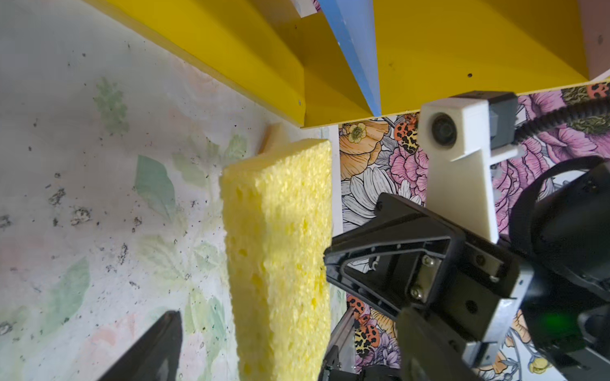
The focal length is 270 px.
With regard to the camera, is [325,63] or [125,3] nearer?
[125,3]

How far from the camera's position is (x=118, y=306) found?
17.4 centimetres

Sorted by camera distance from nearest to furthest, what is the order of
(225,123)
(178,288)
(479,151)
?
1. (479,151)
2. (178,288)
3. (225,123)

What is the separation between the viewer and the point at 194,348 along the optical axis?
23.7 centimetres

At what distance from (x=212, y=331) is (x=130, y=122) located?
0.611 ft

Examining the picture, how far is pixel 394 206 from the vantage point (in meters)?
0.20

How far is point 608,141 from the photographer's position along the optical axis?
65.3 cm

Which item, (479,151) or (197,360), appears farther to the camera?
(197,360)

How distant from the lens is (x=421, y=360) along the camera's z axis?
0.285 ft

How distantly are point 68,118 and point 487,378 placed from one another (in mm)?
938

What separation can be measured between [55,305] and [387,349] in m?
0.82

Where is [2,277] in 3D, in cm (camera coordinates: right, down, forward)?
(-14.2, 3.8, 12.3)

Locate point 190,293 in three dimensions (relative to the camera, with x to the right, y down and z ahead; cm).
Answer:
(-9.8, 8.1, 23.3)

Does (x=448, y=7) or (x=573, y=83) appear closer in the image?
(x=573, y=83)

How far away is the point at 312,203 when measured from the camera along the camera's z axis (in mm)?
128

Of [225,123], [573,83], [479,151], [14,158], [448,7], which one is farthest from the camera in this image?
[448,7]

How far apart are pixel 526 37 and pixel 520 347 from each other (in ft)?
2.18

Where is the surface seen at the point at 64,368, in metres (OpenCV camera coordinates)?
(-0.130, 0.090, 0.147)

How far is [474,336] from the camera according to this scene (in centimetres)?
16.4

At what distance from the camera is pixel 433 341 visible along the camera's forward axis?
3.21 inches

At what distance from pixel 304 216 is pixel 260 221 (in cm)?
3.5

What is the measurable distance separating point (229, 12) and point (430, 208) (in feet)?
0.89

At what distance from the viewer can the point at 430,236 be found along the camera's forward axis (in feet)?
0.54
